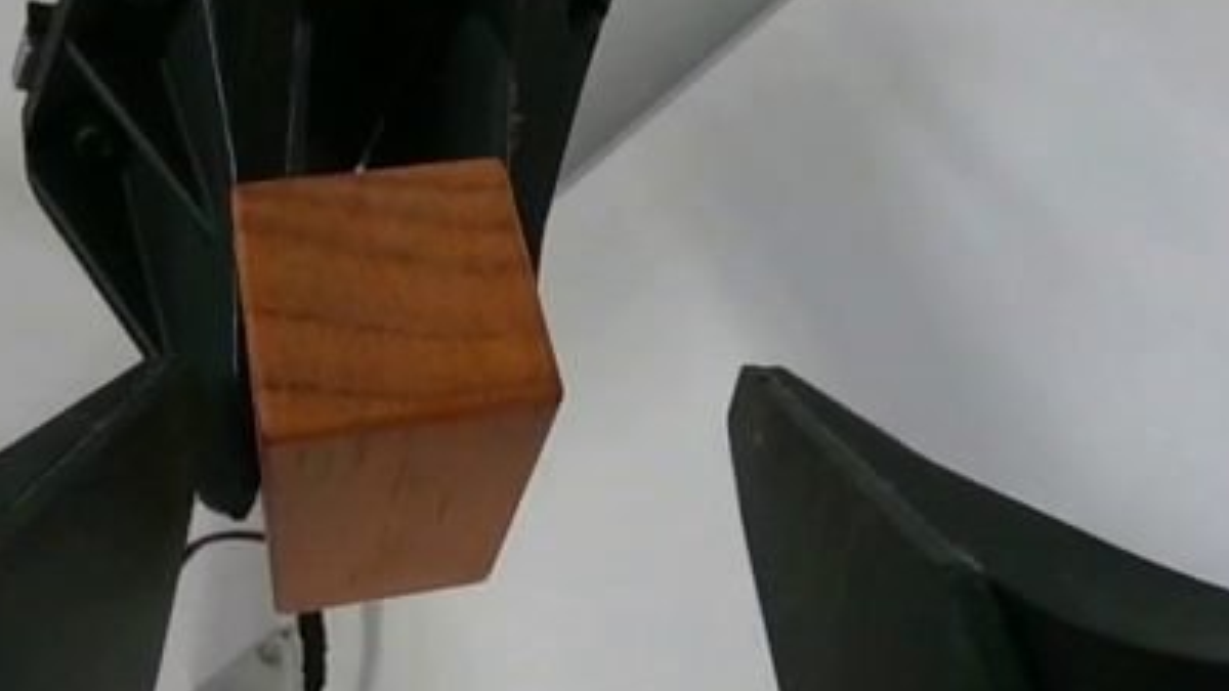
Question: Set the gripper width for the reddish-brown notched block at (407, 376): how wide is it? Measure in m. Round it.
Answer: 0.03 m or so.

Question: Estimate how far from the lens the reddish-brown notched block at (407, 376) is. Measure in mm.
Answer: 117 mm.

